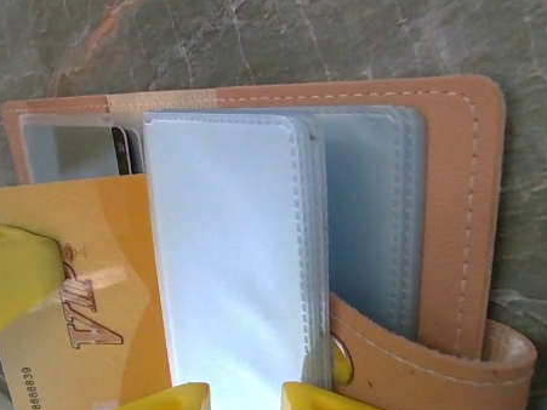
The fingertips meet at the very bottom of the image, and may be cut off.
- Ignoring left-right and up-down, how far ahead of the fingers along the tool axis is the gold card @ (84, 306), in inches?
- Roughly 1.6 in ahead of the tips.
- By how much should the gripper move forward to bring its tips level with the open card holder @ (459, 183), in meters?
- 0.006 m more.
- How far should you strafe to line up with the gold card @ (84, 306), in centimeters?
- Maybe 4.5 cm to the left.
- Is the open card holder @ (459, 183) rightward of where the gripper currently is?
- Yes
